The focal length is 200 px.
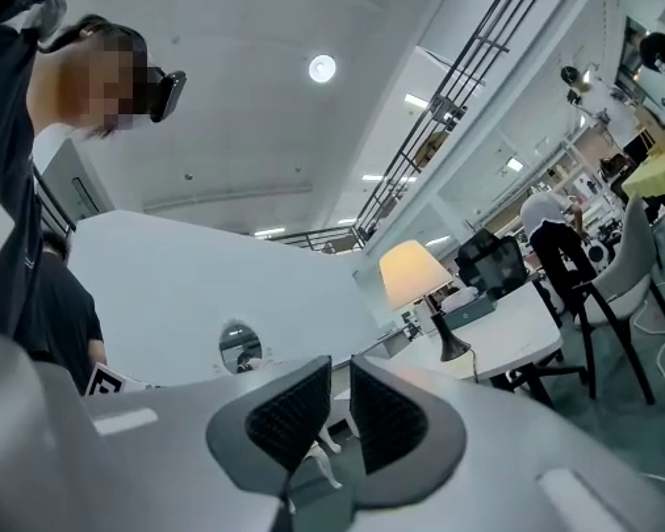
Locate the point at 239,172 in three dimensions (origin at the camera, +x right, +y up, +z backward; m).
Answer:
(-2.419, 2.403, -4.625)

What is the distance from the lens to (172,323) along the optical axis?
178.8 centimetres

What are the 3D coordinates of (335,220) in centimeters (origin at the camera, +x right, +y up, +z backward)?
(10.8, 161.0, -682.7)

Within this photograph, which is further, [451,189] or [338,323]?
[451,189]

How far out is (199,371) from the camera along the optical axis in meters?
1.687

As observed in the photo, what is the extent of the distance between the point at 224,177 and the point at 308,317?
14.480 feet

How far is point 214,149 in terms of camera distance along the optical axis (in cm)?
381.9

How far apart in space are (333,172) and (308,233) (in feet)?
6.799

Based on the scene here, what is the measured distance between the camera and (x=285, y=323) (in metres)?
2.266

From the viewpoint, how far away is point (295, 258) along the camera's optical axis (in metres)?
2.763

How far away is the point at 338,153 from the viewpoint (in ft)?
16.390

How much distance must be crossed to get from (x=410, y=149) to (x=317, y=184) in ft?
10.195

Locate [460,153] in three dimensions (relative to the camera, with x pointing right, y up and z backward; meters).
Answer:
(2.034, 1.798, -2.555)

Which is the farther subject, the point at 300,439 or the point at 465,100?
the point at 465,100

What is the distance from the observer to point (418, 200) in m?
3.547

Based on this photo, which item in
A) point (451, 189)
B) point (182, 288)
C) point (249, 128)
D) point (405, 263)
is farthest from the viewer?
point (249, 128)

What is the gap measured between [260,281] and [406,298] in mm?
2197

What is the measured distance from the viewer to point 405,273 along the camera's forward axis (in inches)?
20.95

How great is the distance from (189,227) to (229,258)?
75.6cm

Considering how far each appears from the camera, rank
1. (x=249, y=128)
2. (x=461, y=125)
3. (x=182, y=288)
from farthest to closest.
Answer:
(x=249, y=128)
(x=461, y=125)
(x=182, y=288)

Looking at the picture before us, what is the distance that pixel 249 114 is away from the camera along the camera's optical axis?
3.458 meters

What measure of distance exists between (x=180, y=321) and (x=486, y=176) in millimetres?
5538
